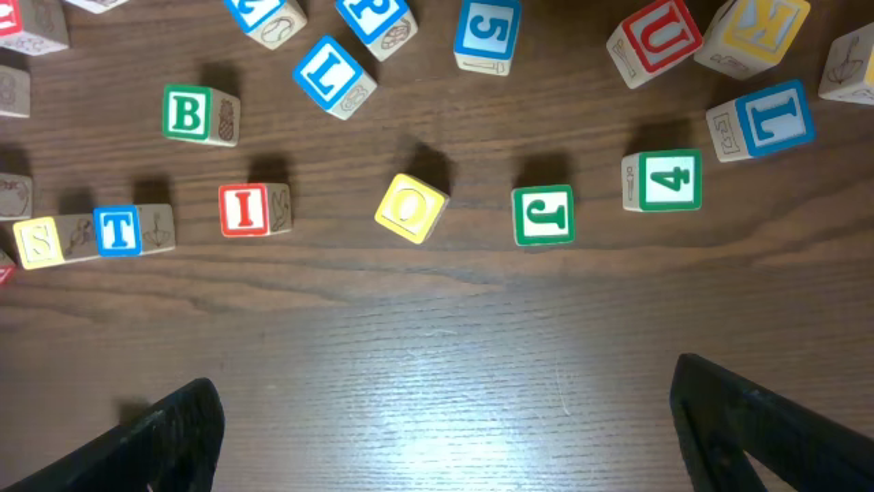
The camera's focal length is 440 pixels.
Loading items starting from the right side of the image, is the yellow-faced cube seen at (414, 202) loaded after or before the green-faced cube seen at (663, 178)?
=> After
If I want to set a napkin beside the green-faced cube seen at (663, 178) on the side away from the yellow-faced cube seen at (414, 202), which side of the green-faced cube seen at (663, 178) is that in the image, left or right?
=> Right
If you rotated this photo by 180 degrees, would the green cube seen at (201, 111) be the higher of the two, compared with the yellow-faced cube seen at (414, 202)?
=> No
